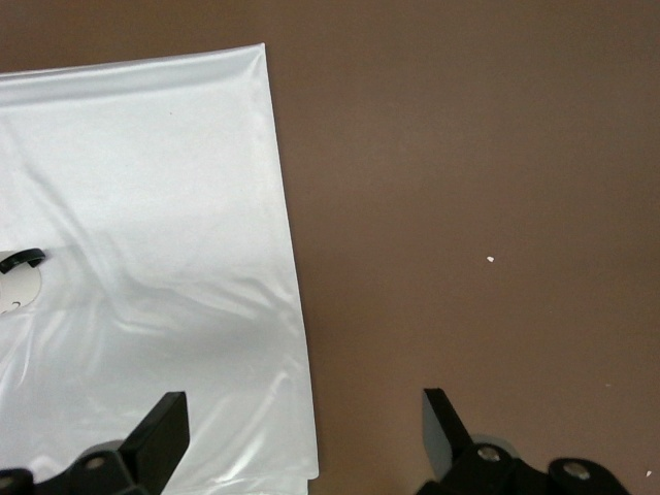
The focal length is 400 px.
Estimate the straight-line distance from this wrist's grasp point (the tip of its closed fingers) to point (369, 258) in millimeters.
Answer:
460

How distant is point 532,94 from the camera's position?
590 millimetres

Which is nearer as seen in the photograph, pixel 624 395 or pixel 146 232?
pixel 146 232

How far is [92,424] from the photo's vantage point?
24.98 inches

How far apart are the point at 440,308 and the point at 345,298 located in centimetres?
15.1

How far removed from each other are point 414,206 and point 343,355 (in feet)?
0.85

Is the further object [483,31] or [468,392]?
[468,392]

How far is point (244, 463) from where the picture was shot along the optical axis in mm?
652

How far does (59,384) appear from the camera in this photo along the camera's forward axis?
0.62 meters

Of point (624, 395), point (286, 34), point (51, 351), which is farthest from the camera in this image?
point (624, 395)

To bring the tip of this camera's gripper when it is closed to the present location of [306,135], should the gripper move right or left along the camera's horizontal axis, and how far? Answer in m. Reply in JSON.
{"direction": "left", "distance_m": 0.027}

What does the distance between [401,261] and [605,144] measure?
0.36 metres

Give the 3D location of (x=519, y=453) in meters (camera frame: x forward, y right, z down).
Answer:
(0.666, 0.314, 0.344)

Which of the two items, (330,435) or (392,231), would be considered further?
(330,435)

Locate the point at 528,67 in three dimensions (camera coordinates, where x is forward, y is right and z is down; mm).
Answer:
(585, 290, -269)

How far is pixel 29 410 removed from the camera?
2.056 ft

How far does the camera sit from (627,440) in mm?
667

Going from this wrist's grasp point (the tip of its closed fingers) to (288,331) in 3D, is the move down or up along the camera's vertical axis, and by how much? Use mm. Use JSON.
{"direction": "down", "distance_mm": 69}

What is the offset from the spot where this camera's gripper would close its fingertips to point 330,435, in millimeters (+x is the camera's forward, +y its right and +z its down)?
(490, 7, 247)

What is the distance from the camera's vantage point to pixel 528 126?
596 millimetres

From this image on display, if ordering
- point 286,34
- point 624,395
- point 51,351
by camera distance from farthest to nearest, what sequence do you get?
point 624,395, point 51,351, point 286,34

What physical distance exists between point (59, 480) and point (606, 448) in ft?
2.71

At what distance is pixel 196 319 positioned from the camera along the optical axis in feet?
2.03

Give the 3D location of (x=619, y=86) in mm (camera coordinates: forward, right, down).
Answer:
(591, 429, -244)

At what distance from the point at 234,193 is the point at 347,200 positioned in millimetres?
168

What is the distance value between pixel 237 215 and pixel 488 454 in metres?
0.54

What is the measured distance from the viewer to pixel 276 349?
0.63 m
